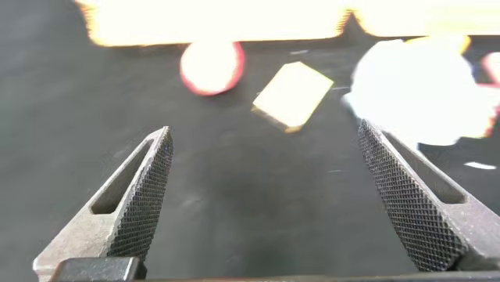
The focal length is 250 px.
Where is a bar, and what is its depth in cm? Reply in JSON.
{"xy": [293, 95], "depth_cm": 37.7}
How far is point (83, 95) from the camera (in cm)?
32.0
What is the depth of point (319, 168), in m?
0.327
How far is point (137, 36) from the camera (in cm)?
36.6
